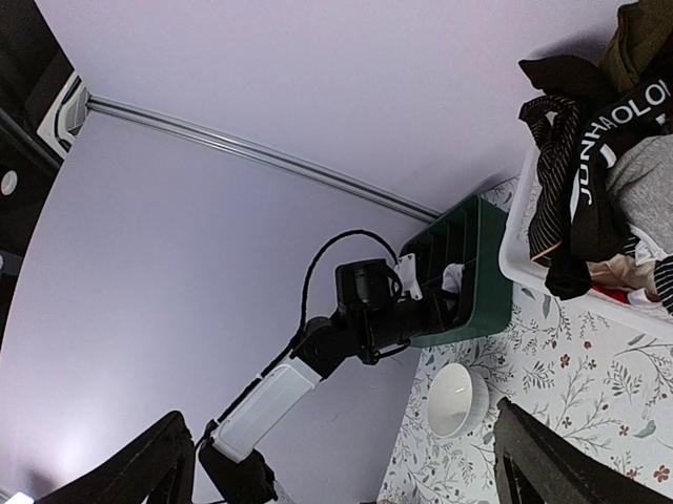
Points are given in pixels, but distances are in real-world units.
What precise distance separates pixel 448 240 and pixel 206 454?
0.550 meters

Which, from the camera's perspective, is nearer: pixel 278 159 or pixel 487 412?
pixel 487 412

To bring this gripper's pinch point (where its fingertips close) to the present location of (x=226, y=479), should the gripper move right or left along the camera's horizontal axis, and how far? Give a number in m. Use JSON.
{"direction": "left", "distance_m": 0.155}

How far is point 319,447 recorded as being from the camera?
713mm

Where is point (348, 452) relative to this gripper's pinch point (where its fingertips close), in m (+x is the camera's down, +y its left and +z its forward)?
(0.406, -0.022, 0.633)

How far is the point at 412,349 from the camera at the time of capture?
808 millimetres

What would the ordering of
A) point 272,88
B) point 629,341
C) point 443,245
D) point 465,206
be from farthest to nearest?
point 443,245
point 465,206
point 272,88
point 629,341

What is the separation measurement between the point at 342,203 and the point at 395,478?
62.5cm

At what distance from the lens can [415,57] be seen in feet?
1.369

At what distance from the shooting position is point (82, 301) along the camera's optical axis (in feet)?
2.097

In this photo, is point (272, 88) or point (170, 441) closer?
point (170, 441)

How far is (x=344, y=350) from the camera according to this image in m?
0.453

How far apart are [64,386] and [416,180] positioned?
35.65 inches

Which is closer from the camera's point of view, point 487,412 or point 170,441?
point 170,441

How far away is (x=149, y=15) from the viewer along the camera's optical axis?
1.377 feet

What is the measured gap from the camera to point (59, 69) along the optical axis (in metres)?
1.769

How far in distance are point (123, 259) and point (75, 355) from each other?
24.5cm

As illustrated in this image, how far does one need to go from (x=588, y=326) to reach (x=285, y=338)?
1.899 feet

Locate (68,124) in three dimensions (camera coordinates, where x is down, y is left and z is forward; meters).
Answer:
(-0.881, 1.891, 1.920)

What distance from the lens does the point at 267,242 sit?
0.774 meters

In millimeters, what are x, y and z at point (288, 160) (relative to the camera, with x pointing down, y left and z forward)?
(-204, 113, 794)

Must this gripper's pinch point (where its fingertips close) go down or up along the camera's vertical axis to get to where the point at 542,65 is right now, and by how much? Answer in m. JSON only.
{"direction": "up", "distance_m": 0.248}

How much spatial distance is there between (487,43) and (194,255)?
665 mm

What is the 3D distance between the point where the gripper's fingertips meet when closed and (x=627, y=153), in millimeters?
300

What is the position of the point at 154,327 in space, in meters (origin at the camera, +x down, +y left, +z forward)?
(0.163, 0.388, 0.677)

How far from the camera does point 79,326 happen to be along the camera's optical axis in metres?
0.628

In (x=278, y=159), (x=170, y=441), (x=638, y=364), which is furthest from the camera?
(x=278, y=159)
